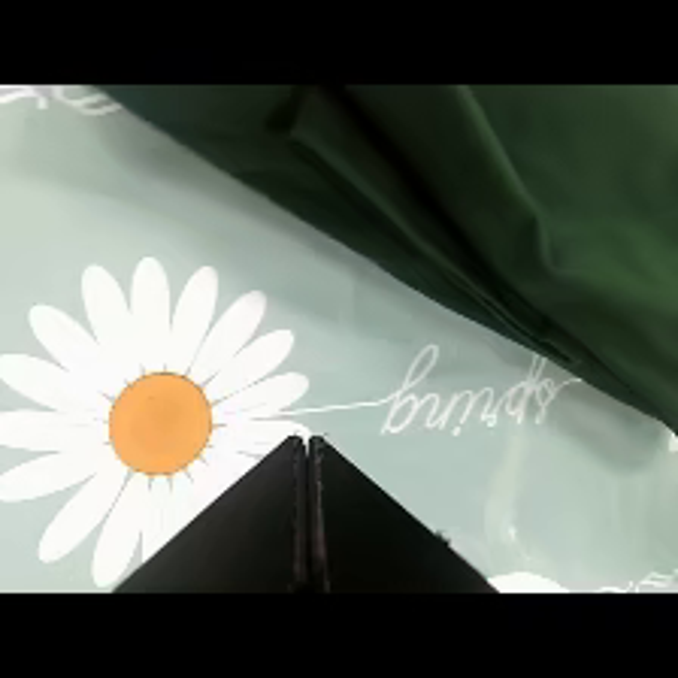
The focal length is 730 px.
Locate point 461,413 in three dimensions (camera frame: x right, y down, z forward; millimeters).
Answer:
(65, 28, 323)

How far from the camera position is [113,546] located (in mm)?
260

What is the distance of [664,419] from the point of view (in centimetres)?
37.9

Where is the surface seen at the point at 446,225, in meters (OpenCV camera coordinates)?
(0.056, -0.053, 0.310)

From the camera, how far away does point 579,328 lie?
343 mm

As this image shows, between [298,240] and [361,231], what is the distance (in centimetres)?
2.8

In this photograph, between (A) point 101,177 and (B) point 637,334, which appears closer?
(A) point 101,177

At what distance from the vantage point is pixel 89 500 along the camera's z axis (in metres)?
0.255

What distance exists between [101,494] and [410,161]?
176 millimetres

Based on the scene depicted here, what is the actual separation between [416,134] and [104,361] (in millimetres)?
152

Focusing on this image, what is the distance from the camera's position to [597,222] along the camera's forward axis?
35.2cm

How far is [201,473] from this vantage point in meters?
0.272

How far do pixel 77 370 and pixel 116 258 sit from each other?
41mm

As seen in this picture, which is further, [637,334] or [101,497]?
[637,334]

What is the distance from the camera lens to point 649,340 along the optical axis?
0.357m

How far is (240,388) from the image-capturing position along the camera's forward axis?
27.6 cm

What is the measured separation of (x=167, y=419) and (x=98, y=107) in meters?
0.111

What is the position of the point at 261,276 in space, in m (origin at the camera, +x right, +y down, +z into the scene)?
(-0.021, -0.028, 0.277)

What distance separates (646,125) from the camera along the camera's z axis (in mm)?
358

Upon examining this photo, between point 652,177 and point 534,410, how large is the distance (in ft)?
0.441
